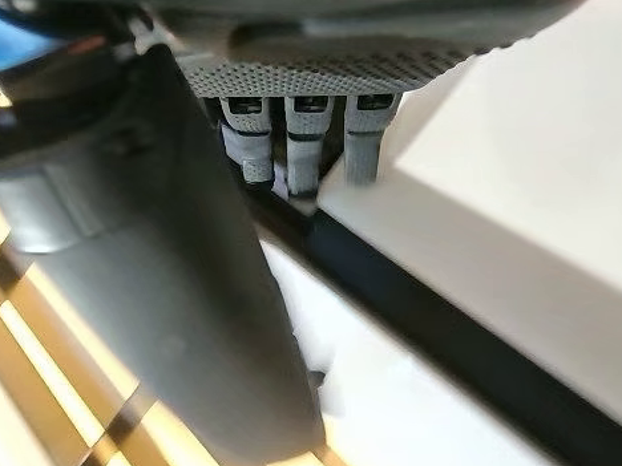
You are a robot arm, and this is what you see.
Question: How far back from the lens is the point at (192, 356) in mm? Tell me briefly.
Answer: Looks like 65mm.

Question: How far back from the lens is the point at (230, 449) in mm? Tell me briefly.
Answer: Looks like 86mm.

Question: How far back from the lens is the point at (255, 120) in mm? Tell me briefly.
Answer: Looks like 136mm.

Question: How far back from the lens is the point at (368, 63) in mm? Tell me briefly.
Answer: Looks like 70mm.

